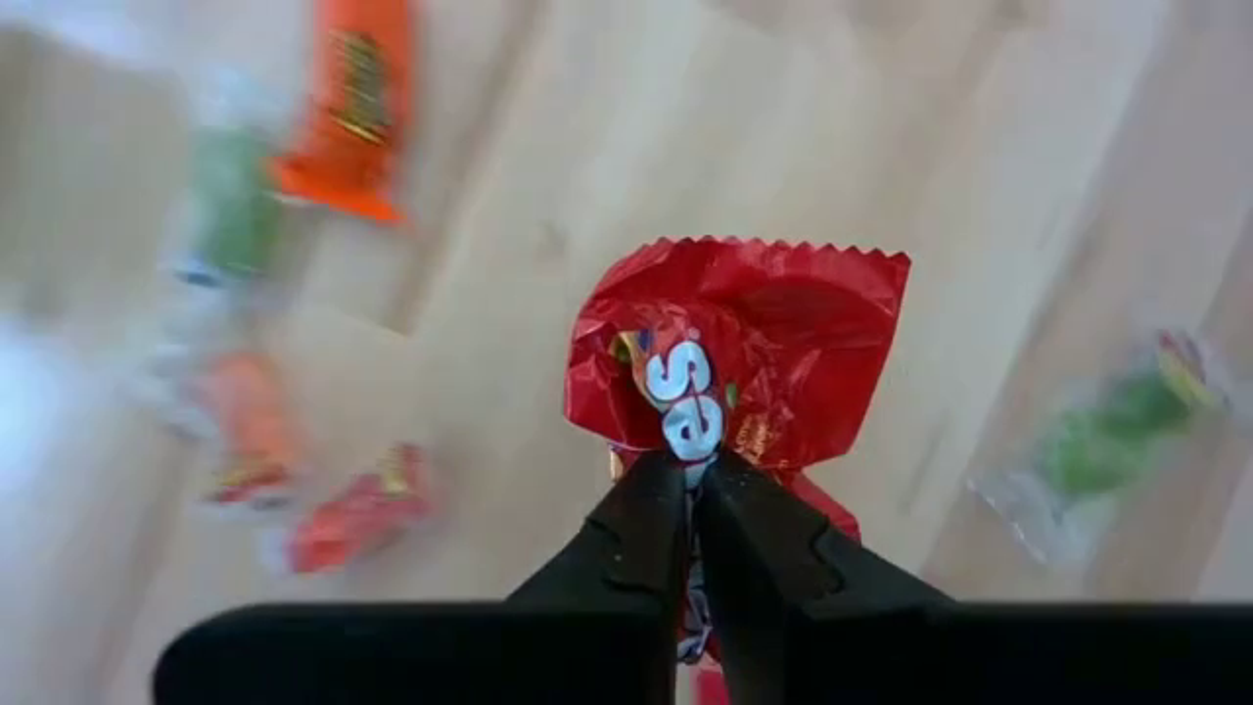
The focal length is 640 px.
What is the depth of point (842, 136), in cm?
19.5
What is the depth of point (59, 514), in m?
0.22
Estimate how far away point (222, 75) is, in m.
0.21
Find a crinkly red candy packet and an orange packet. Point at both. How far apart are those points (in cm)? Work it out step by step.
Crinkly red candy packet: at (737, 329), depth: about 11.0 cm
Orange packet: at (337, 173), depth: about 19.3 cm
Offset across the image: about 12.0 cm
Depth offset = 19.3 - 11.0 = 8.3 cm
Straight-line distance = sqrt(offset across the image^2 + depth offset^2) = sqrt(12.0^2 + 8.3^2) = 14.6 cm
